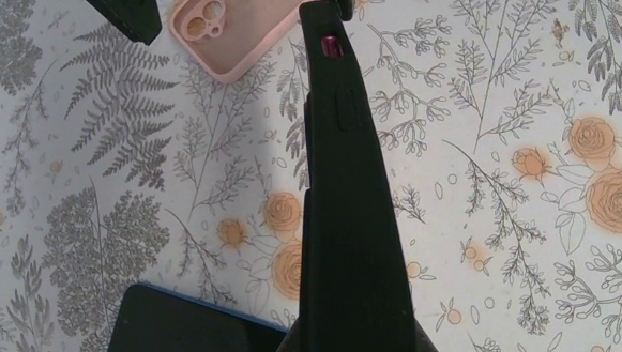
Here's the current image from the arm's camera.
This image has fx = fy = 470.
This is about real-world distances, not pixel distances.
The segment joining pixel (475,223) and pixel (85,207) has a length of 29 centimetres.
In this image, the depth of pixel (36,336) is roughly 36 centimetres.
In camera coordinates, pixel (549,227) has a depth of 27 centimetres.
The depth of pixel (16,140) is 40 centimetres.
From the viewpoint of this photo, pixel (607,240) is 26 centimetres away.
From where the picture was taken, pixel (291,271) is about 31 centimetres away.
